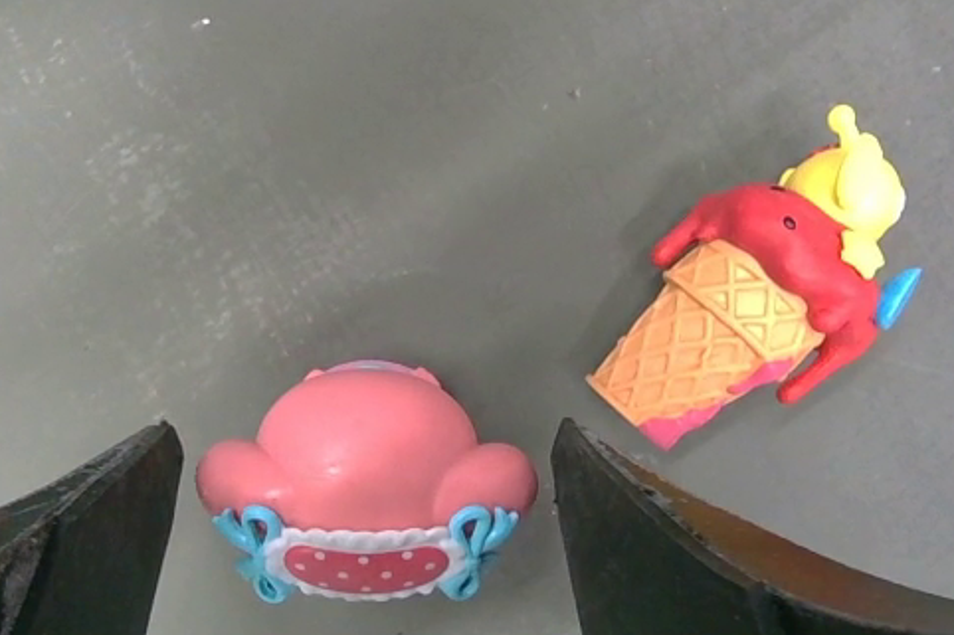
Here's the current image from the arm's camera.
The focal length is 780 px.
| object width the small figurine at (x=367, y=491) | 4.0 centimeters |
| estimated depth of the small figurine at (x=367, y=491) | 12.1 centimeters |
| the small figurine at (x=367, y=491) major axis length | 5.7 centimeters |
